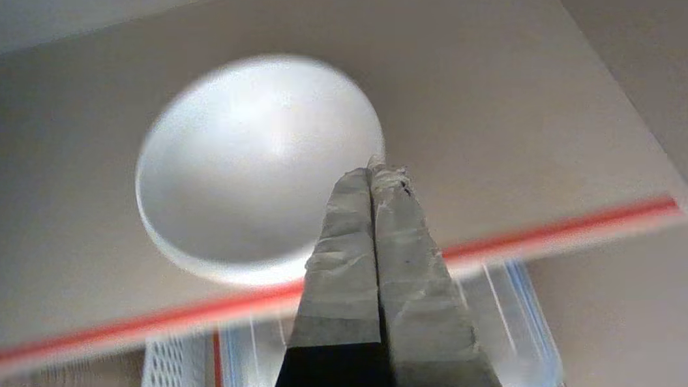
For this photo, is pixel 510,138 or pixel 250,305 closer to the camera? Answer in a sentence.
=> Looking at pixel 510,138 and pixel 250,305, what sits nearer the lens is pixel 250,305.
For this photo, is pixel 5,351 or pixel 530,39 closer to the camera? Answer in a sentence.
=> Looking at pixel 5,351 and pixel 530,39, what sits nearer the lens is pixel 5,351.
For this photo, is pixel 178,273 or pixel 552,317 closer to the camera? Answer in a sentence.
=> Looking at pixel 178,273 and pixel 552,317, what sits nearer the lens is pixel 178,273.
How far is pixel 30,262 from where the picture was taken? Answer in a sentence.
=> The depth of pixel 30,262 is 25.9 centimeters.
